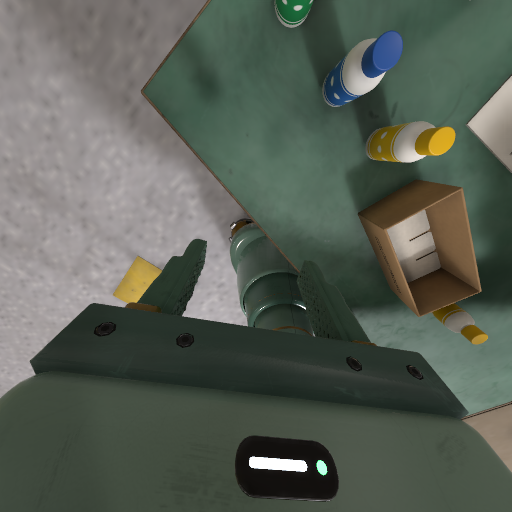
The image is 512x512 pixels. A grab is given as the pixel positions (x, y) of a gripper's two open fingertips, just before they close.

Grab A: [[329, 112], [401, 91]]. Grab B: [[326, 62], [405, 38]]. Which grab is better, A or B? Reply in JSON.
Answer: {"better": "B", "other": "slips"}

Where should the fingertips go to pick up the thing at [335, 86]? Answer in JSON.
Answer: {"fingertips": [[352, 31], [374, 101]]}

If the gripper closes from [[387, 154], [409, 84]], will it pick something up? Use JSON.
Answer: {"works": false, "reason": "slips"}

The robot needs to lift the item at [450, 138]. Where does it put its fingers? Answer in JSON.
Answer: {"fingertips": [[405, 172], [423, 108]]}

